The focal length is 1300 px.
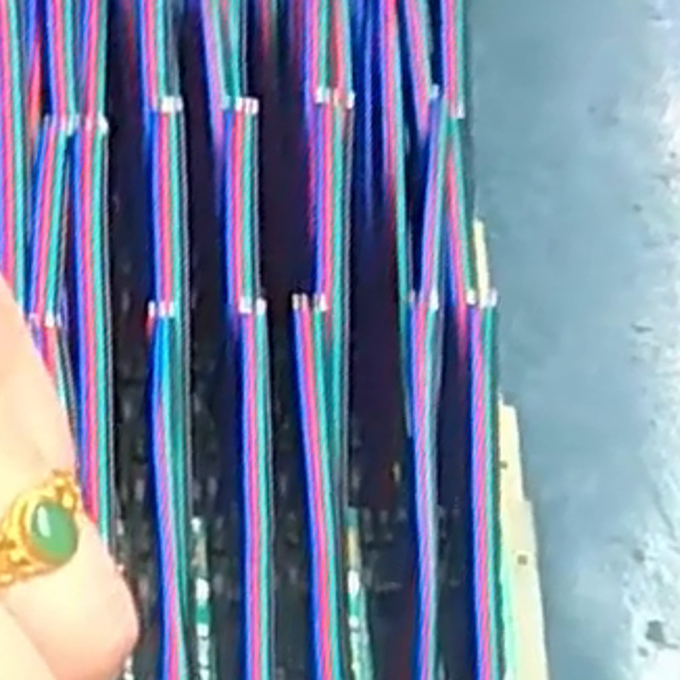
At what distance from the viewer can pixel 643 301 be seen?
0.248 metres

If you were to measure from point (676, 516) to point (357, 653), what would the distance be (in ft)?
0.229

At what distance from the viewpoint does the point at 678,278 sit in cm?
24.9

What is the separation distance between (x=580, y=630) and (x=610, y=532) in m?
0.019

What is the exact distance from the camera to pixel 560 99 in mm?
254

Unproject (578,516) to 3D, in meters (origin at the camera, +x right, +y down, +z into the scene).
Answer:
(0.044, 0.033, 0.241)

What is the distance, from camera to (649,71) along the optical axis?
0.257 meters

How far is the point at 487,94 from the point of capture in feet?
0.832

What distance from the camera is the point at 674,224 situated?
9.90 inches

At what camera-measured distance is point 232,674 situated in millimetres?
206

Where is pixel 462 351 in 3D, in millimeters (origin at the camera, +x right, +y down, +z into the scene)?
(19, 2, 207)

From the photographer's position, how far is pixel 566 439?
0.798ft

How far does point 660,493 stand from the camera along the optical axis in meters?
0.241

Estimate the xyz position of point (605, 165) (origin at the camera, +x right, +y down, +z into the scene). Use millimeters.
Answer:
(50, -33, 252)
